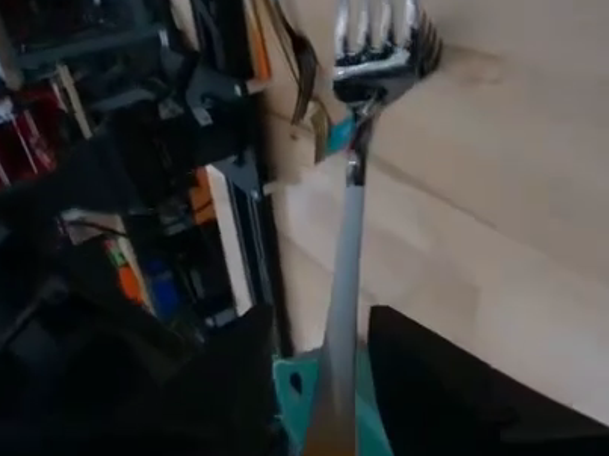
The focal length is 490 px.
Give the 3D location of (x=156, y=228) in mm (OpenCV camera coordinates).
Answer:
(-970, 6, 3163)

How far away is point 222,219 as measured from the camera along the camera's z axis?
2.295 feet

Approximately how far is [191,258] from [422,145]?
289.1cm

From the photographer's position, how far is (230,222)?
0.67 metres

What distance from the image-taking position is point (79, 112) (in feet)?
8.73

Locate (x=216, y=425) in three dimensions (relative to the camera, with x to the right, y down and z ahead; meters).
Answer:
(-0.010, 0.023, 0.056)

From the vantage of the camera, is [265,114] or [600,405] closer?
[600,405]

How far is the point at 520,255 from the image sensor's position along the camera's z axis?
10.62 inches

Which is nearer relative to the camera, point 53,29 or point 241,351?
point 241,351

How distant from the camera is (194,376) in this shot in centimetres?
6.9

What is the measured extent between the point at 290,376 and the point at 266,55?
30.6cm

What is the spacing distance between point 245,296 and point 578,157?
1.901 ft

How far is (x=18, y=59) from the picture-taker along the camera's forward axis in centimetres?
246.9

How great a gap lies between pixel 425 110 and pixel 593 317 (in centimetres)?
14.2

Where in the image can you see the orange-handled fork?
(346, 255)

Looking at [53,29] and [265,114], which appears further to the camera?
[53,29]

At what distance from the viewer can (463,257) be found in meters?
0.31

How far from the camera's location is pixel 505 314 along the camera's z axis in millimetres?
297
